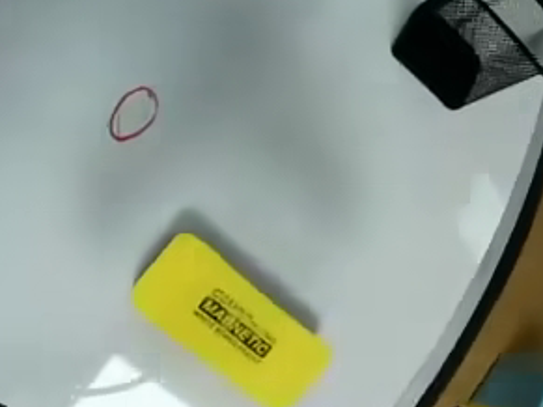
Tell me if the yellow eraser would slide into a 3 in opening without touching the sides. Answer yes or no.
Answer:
Yes
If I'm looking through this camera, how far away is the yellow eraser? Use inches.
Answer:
Estimated at 7.8 in.
